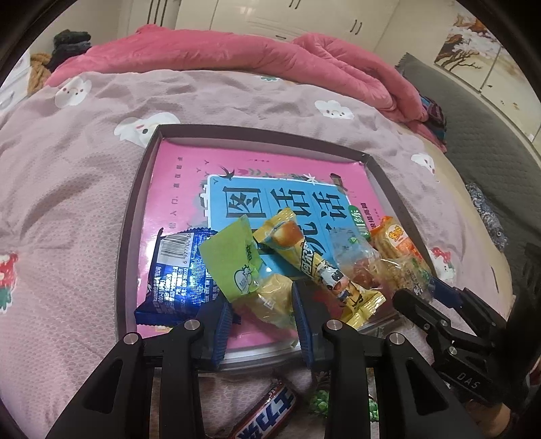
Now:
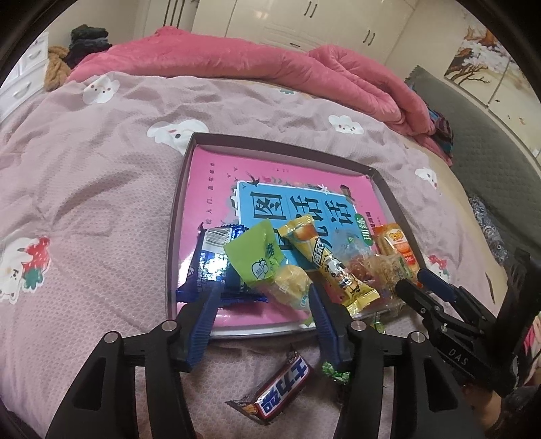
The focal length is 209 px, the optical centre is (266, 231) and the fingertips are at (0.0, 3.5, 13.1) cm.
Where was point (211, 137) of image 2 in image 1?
[179, 128]
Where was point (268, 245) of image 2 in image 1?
[246, 248]
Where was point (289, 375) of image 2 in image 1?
[273, 407]
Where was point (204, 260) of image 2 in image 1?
[159, 275]
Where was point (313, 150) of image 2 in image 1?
[298, 136]
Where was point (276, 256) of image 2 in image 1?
[254, 262]
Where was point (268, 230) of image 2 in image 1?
[247, 230]
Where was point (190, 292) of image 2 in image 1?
[151, 314]
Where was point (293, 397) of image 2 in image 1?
[278, 431]
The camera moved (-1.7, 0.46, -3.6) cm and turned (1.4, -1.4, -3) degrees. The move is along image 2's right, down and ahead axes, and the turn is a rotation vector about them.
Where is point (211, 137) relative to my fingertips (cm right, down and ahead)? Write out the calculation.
Same point in image 1: (179, 128)
Lens distortion: too large to triangulate
Estimated depth: about 23.7 cm
Right of the camera: about -6.9 cm
Down from the camera: about -11.8 cm
Offset = (right, down, depth) - fingertips = (-6.9, -11.8, 23.7) - (0.0, 3.5, 13.1) = (-6.9, -15.3, 10.6) cm
Would closing now pinch that exact spot? no
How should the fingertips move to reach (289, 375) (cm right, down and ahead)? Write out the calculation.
Same point in image 1: (273, 407)
Lens distortion: too large to triangulate
Estimated depth: about 13.1 cm
Right of the camera: about 1.8 cm
Down from the camera: about 10.9 cm
Offset = (right, down, depth) - fingertips = (1.8, 10.9, 13.1) - (0.0, 3.5, 13.1) = (1.8, 7.4, 0.0) cm
Would closing now pinch that exact spot? no
